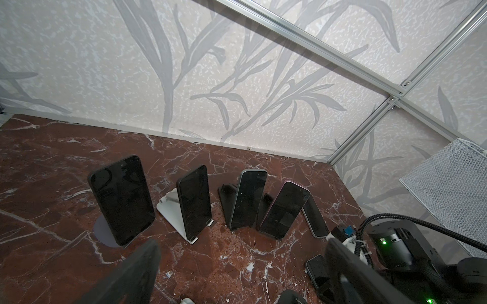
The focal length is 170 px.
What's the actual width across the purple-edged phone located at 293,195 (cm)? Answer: 7.1 cm
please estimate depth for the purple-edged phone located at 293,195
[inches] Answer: 16.2 in
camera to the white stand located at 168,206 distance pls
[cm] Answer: 39.3 cm
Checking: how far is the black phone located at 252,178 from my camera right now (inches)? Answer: 15.2 in
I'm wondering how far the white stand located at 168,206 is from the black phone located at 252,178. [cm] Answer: 20.3 cm
